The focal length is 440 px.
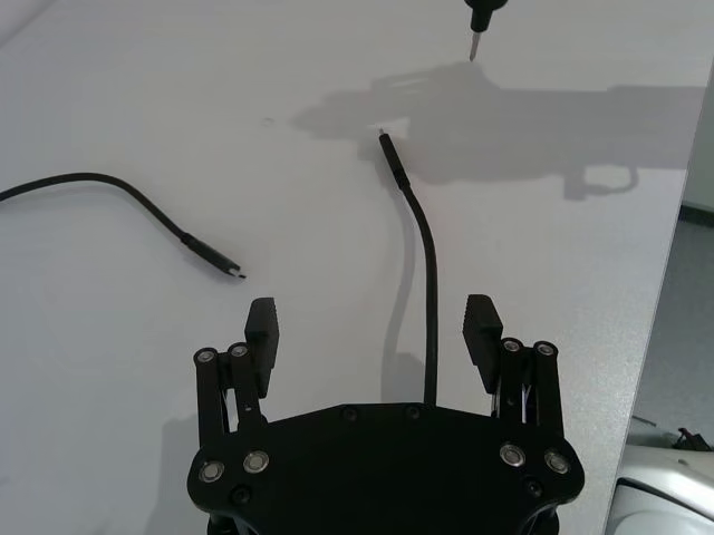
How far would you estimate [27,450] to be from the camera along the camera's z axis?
161 millimetres

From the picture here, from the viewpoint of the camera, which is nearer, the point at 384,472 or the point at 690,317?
the point at 384,472

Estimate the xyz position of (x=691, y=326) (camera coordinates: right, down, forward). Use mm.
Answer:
(761, 150, 997)

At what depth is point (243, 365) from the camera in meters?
0.138

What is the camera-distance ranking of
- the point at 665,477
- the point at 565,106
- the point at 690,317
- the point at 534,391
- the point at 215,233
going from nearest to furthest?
the point at 534,391
the point at 215,233
the point at 565,106
the point at 665,477
the point at 690,317

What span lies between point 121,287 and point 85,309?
17mm

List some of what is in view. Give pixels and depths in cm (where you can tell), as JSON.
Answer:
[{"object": "data cable", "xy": [426, 240]}, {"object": "counter", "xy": [133, 100], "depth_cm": 27.7}]

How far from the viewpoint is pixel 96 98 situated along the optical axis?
0.909 ft

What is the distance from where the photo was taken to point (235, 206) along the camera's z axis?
23.0 cm

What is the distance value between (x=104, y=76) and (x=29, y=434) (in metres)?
0.232

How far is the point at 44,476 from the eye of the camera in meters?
0.156

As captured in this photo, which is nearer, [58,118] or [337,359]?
[337,359]

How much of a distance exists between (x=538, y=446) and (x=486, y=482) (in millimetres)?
17

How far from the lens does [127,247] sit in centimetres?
21.3

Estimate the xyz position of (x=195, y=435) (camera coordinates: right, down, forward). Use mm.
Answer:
(-62, 66, 165)

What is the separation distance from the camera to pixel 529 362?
14.0 centimetres

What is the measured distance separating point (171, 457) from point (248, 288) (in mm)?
75

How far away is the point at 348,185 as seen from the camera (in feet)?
0.788
